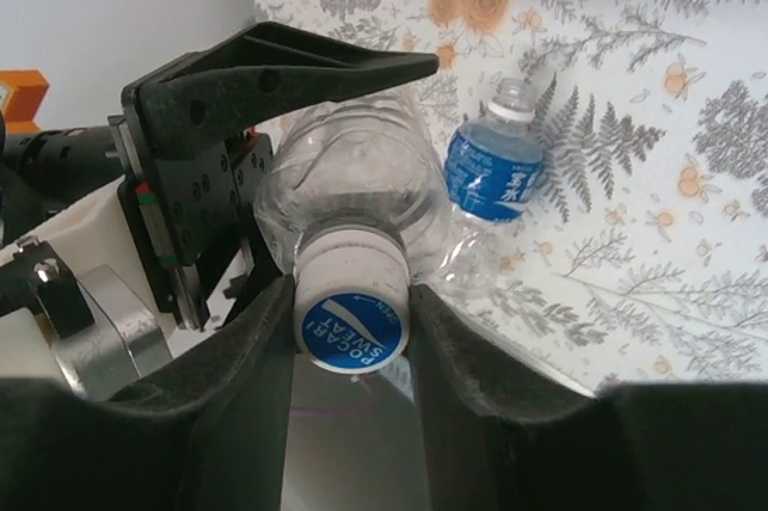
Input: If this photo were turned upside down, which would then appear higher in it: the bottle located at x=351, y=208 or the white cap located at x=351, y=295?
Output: the white cap
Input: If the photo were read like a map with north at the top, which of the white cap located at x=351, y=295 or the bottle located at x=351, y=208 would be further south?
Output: the white cap
